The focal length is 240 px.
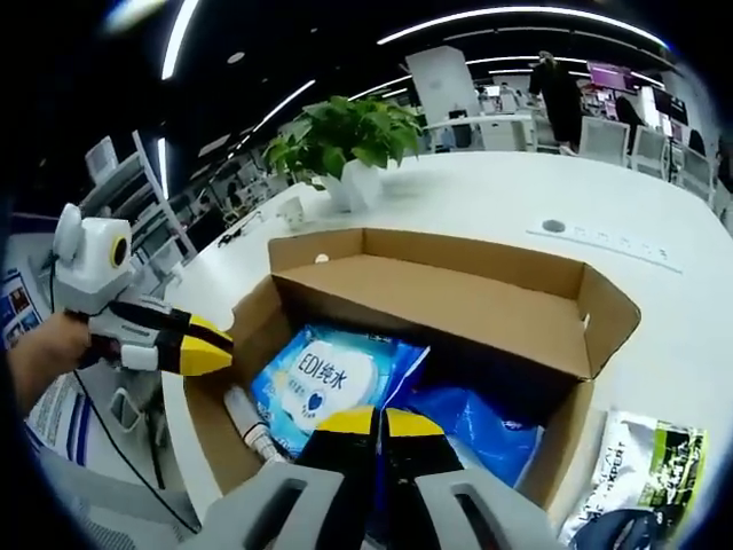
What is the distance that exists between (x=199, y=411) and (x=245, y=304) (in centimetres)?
12.4

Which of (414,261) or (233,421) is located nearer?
(233,421)

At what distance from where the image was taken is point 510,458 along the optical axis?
8.8 centimetres

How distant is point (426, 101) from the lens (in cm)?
398.4

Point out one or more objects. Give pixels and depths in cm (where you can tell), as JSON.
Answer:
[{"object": "potted green plant", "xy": [344, 143], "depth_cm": 43.8}, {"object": "white tube", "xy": [247, 424], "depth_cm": 18.0}, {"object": "open cardboard shoe box", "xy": [458, 304]}, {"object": "blue bag", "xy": [487, 431], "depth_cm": 10.6}, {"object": "soft blue wipes pack", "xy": [326, 377], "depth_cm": 17.0}]

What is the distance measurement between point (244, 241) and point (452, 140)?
14.212 feet

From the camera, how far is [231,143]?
4.40 meters

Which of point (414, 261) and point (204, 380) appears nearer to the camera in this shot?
point (204, 380)

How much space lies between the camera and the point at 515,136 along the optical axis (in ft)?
6.88

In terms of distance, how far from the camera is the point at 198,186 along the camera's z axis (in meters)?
4.25

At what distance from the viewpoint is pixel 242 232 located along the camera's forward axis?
2.960 ft

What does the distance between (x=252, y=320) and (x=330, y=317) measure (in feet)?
0.34

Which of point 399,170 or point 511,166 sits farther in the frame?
point 399,170

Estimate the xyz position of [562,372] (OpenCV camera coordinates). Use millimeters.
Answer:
(83, 35, 82)

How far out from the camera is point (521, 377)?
0.331 ft

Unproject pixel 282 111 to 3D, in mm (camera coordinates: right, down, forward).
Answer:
(-2428, -4638, 4504)

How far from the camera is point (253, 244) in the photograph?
72.2cm

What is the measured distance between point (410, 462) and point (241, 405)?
214 millimetres
